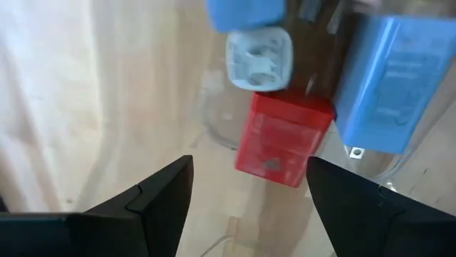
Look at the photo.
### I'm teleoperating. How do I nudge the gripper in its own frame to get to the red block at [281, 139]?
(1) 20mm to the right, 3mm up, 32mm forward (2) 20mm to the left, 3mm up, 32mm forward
(1) 20mm to the right, 3mm up, 32mm forward

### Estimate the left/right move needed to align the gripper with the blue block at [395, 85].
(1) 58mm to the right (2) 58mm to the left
(1) 58mm to the right

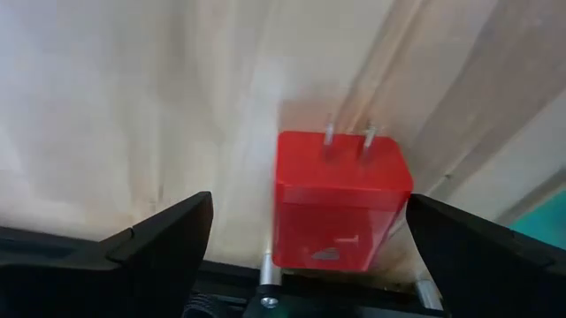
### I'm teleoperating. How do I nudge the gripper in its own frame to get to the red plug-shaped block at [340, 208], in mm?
10mm to the right, 6mm up, 7mm back.

